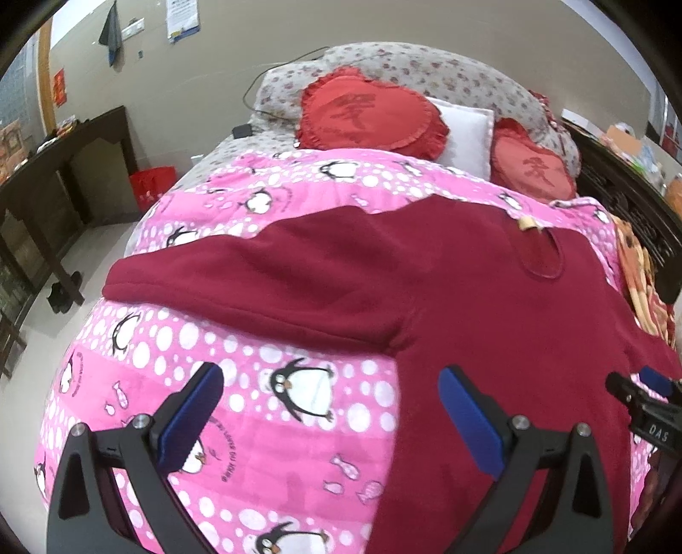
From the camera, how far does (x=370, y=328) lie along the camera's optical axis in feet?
0.700

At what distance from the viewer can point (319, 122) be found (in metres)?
0.612

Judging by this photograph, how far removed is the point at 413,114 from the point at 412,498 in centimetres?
73.6

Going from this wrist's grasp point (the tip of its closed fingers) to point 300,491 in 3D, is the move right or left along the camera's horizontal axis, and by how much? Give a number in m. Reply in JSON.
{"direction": "left", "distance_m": 0.021}

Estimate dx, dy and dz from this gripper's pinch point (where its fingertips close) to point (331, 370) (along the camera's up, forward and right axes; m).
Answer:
(-0.030, 0.079, 0.001)

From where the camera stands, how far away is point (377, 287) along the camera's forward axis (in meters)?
0.227

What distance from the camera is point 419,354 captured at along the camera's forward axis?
0.198m

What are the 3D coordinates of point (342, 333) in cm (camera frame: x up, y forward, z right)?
(-3.4, 21.1, 1.0)

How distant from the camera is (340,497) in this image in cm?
14.3

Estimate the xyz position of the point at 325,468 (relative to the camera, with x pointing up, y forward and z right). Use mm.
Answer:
(-128, 159, -3)

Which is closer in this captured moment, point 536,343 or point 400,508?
point 400,508

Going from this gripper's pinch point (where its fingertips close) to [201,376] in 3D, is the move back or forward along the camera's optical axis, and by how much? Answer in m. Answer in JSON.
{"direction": "back", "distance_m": 0.038}

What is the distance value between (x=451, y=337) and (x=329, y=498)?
163 mm

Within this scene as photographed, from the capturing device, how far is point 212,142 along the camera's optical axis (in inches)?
43.66

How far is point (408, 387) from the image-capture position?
0.186 metres

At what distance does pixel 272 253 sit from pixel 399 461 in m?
0.205

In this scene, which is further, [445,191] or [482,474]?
[445,191]

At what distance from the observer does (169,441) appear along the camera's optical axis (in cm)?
6.0

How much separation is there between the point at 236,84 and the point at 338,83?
25.15 inches

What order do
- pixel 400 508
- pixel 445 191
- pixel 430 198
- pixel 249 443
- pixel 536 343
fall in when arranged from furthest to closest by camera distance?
pixel 445 191
pixel 430 198
pixel 536 343
pixel 249 443
pixel 400 508

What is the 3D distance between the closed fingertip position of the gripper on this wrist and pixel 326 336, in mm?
78

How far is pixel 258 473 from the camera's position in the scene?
0.495 ft

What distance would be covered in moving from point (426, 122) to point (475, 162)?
21.2 centimetres

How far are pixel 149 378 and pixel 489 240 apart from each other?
1.200 feet

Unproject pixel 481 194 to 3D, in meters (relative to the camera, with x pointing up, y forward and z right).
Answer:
(0.157, 0.350, 0.244)

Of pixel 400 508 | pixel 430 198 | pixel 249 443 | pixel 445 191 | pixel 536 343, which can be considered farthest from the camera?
pixel 445 191
